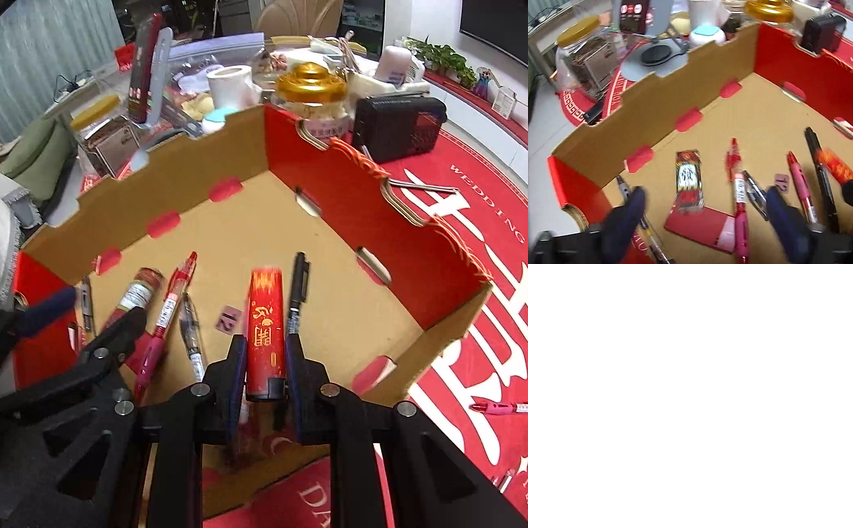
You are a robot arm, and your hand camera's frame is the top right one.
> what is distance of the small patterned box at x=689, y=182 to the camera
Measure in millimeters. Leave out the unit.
173
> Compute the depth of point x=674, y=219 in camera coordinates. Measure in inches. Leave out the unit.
6.4
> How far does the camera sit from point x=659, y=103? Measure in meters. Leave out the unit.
0.195
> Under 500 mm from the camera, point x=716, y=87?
yes
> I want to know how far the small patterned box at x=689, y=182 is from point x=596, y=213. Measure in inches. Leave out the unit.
3.5
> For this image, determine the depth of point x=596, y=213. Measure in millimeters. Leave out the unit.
134
